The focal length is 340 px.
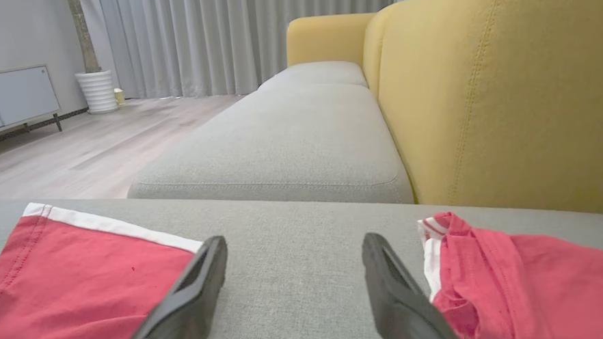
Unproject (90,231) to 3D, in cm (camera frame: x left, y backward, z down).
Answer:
(16.0, -24.3, 4.6)

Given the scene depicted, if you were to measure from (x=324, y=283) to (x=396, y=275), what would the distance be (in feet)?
0.619

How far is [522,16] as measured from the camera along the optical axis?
440 mm

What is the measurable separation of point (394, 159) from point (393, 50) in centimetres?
54.9

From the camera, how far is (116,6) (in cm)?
372.5

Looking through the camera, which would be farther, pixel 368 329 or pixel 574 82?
pixel 574 82

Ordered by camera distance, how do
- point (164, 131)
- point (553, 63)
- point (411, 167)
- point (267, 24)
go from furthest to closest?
point (267, 24) → point (164, 131) → point (411, 167) → point (553, 63)

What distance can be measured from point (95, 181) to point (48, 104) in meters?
1.437

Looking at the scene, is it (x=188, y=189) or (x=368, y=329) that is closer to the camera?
(x=368, y=329)

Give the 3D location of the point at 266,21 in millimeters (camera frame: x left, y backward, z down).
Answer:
(369, -3688, -1507)

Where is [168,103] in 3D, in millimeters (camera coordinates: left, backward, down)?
(1397, -3602, -684)

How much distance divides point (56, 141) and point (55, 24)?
1388mm

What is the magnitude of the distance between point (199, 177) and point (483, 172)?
47.7 cm

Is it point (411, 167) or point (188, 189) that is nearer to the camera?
point (188, 189)

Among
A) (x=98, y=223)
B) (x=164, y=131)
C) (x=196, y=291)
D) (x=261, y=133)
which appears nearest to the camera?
(x=196, y=291)

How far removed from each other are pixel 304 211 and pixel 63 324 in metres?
0.273

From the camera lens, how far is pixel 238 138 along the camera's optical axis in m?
0.762

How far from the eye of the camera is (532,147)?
18.89 inches

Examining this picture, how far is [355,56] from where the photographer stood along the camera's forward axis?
9.099 feet

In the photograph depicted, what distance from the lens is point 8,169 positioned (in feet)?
6.087

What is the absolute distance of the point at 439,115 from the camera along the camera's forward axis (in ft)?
1.816

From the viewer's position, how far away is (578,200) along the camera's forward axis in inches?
19.60

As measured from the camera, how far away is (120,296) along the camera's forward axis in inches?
7.64
